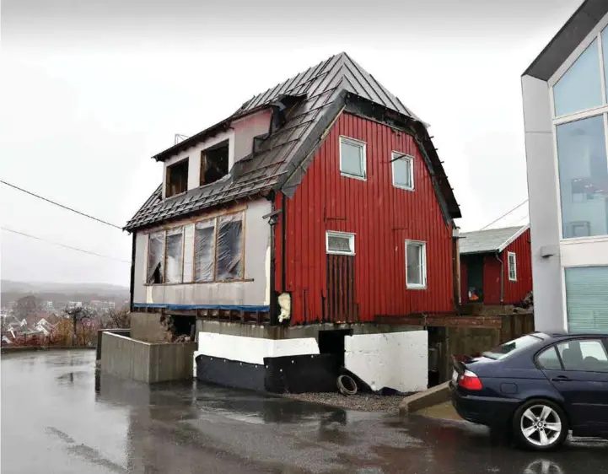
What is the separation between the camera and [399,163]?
51.4 feet

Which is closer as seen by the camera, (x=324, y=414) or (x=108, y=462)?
(x=108, y=462)

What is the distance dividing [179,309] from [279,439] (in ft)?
29.0

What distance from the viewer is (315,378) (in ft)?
39.1

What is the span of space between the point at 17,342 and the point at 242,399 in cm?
1786

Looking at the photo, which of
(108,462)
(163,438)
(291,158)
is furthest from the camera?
(291,158)

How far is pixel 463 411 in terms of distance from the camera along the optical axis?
6.76 metres

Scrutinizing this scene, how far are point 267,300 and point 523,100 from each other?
23.8ft

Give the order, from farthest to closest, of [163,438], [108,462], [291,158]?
[291,158] → [163,438] → [108,462]

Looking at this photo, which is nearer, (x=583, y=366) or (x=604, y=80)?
(x=583, y=366)

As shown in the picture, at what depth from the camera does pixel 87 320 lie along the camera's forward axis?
26.4 meters

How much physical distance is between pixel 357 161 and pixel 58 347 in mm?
17923

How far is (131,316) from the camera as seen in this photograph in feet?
60.1

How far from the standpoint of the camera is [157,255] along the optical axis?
677 inches

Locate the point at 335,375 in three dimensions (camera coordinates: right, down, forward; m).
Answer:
(0.77, 3.44, 12.30)

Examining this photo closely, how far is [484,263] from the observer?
2583 cm

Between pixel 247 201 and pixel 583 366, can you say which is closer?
pixel 583 366

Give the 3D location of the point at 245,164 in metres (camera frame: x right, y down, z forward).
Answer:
(-1.66, -2.08, 14.14)

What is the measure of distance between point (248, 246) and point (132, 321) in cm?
789

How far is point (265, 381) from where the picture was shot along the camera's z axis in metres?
11.5

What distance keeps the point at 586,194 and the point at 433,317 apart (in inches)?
181

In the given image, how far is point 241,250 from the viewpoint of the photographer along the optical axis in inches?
504

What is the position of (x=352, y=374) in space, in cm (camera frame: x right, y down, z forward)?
(122, 350, 1259)
